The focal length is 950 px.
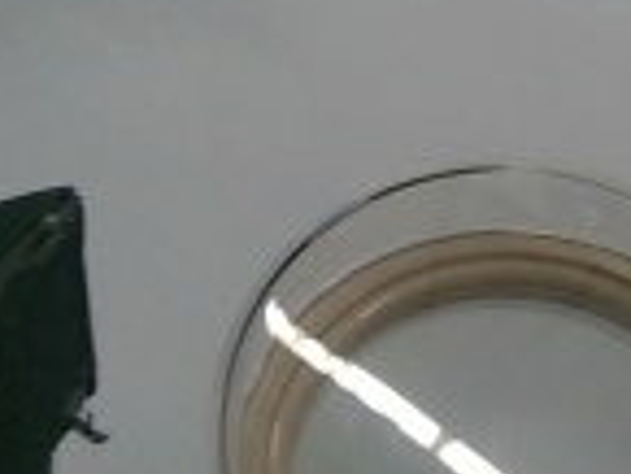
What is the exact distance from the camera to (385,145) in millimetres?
295

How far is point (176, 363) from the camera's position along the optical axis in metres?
0.254

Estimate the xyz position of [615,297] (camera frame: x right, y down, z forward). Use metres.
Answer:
(0.045, 0.009, 0.139)

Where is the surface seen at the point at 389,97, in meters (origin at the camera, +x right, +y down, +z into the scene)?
(0.025, -0.046, 0.309)

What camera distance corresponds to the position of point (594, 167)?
0.279 metres

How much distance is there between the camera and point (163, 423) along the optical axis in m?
0.243

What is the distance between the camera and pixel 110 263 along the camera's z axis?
0.278 metres

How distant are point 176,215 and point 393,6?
0.383 ft

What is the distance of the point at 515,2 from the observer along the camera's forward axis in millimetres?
334

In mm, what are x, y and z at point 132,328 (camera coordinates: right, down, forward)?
(-48, 24, 263)

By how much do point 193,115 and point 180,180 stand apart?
2.9cm

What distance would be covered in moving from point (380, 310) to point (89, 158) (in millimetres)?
184

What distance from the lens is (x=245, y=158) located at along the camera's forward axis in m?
0.298

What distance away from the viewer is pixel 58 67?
0.337 m

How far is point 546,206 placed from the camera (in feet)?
0.893

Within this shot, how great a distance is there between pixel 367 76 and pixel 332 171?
0.045m
